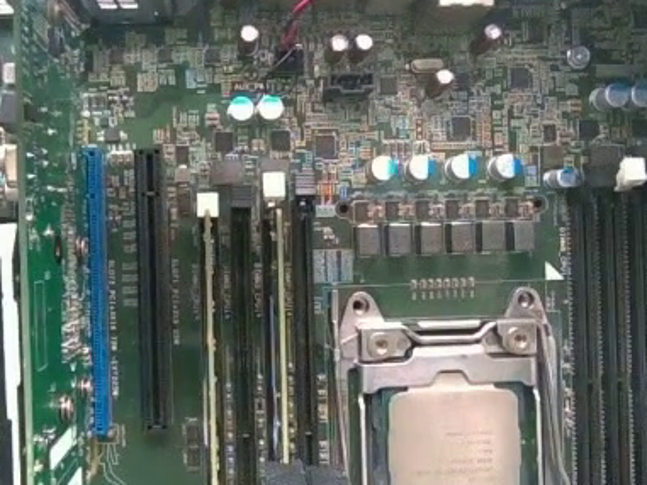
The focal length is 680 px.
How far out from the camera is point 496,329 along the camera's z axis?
228mm

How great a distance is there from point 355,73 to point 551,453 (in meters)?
0.14

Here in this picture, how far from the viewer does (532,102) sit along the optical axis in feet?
0.77

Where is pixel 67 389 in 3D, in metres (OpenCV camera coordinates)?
(-0.068, 0.039, 0.173)

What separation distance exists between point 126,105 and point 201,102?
0.081 feet

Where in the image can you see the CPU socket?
(450, 414)

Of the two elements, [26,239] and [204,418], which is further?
[204,418]

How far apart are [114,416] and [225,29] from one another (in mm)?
133

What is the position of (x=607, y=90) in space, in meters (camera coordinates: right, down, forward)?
(0.093, -0.050, 0.229)

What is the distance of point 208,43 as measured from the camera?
220 mm

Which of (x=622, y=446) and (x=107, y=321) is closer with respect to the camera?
(x=107, y=321)

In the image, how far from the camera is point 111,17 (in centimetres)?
21.1

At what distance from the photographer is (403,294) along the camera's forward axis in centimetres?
22.8

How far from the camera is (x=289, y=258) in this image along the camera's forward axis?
0.719 ft

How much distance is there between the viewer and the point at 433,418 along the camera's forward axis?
223 millimetres

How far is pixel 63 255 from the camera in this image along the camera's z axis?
6.83 inches

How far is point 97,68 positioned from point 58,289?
0.279 feet
